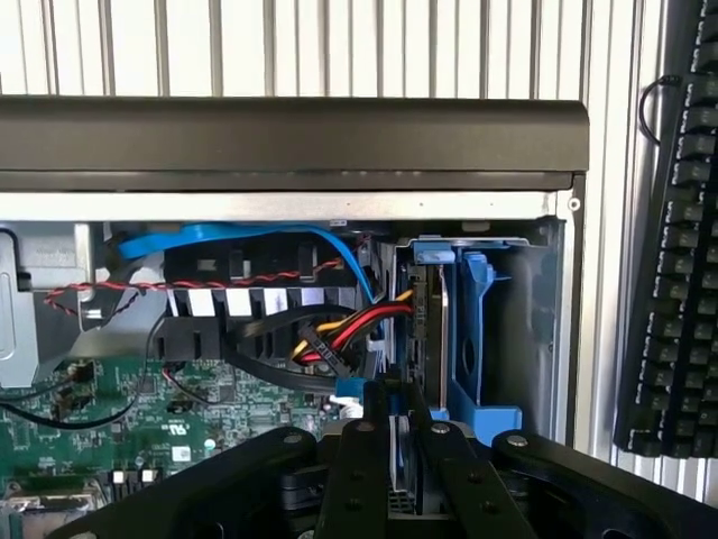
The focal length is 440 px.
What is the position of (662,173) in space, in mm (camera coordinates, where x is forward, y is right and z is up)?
(339, 236, 78)

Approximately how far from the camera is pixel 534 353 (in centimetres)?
21.3

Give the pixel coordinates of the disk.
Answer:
(401, 456)

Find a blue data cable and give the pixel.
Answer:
(205, 233)

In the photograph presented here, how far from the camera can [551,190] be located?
0.18 m

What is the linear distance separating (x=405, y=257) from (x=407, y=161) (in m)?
0.05

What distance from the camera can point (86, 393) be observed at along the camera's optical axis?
0.33m

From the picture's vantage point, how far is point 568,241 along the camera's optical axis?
17.9cm

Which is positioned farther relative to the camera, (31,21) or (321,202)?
(31,21)

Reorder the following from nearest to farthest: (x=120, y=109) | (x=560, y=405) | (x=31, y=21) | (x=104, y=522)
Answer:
(x=104, y=522)
(x=120, y=109)
(x=560, y=405)
(x=31, y=21)

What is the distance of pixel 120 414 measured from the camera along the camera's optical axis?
1.049 feet

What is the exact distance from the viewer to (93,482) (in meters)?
0.33

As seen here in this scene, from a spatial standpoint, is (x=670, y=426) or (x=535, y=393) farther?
(x=670, y=426)

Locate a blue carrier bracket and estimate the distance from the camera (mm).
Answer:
(478, 337), 221 mm

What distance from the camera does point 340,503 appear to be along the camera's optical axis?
0.07 meters

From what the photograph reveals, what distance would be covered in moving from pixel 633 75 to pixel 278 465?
1.301 ft

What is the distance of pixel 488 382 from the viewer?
24.5 cm

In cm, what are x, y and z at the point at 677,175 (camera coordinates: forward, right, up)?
(32.9, 24.0, 7.4)

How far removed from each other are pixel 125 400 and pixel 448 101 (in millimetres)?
309

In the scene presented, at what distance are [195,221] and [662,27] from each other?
38.5 centimetres
